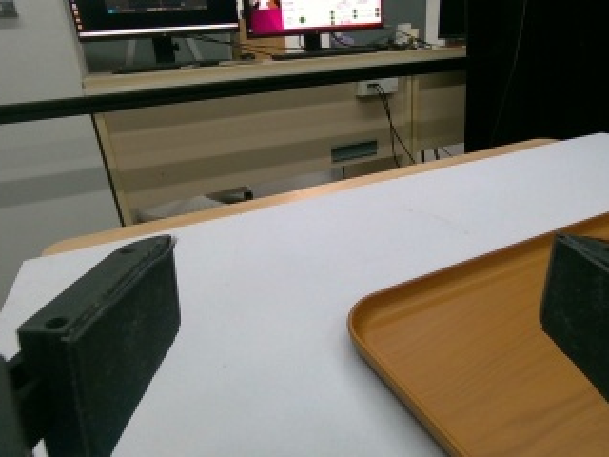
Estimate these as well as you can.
Input: quick q: the tray seen at column 520, row 362 under 8.5 centimeters from the cam? True or false?
Output: False
Input: Checking: how far is pixel column 84, row 336 from my camera right now, in cm? Leave out the unit.
Output: 6.1
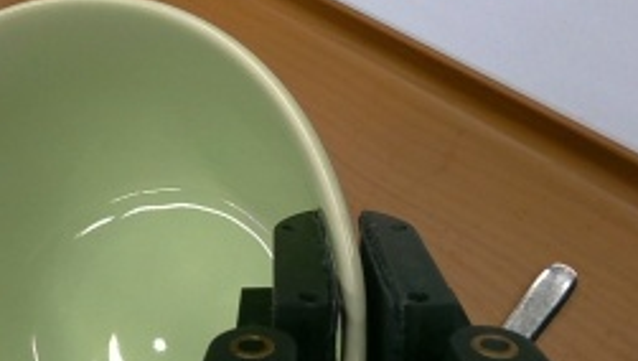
Input: quick q: the green bowl seen at column 59, row 250 under 6 centimeters from the cam? True or false?
Output: False
Input: Checking: how far is pixel column 130, row 19 from my camera right now, in cm? Leave out the unit.
Output: 8.8
